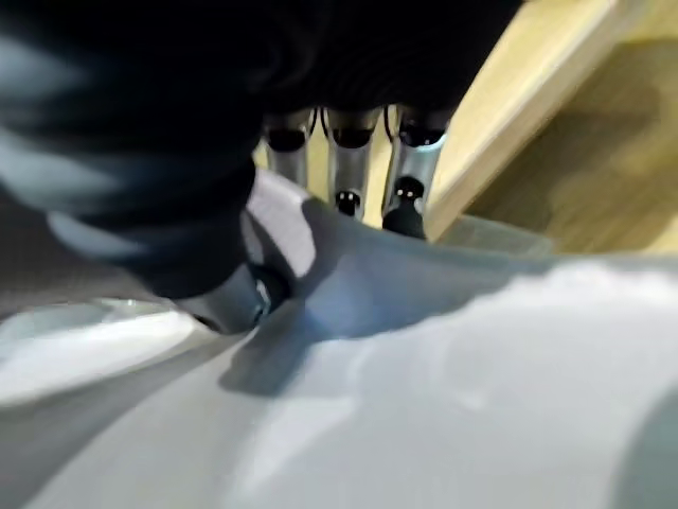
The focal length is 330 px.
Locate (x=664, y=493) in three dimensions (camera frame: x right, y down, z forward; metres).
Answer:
(0.068, 0.044, 0.064)

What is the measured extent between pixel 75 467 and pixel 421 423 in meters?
0.090

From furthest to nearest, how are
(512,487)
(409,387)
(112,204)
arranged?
1. (409,387)
2. (512,487)
3. (112,204)

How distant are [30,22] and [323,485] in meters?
0.095

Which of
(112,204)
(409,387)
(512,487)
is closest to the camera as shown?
(112,204)

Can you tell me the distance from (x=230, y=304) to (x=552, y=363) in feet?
0.296

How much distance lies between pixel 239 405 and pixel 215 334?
0.107 feet

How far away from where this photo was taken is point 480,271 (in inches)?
4.33

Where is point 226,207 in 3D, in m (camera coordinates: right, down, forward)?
(-0.018, -0.012, 0.063)

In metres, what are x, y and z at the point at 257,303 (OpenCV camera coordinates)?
(-0.020, 0.010, 0.101)

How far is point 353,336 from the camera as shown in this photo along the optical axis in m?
0.116

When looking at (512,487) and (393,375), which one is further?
(393,375)

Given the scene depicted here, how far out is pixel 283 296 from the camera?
0.401ft

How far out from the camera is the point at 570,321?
0.331 feet

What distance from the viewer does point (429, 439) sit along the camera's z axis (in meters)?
0.085

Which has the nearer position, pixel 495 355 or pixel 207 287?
pixel 207 287

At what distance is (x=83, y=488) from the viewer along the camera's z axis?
0.082 m

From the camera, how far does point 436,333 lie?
10.9 centimetres

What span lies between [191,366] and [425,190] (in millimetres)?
112

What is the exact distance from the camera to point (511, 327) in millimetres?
105

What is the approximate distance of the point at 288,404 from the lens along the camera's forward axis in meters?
0.098

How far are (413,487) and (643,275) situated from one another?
0.093m

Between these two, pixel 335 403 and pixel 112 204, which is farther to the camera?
pixel 335 403
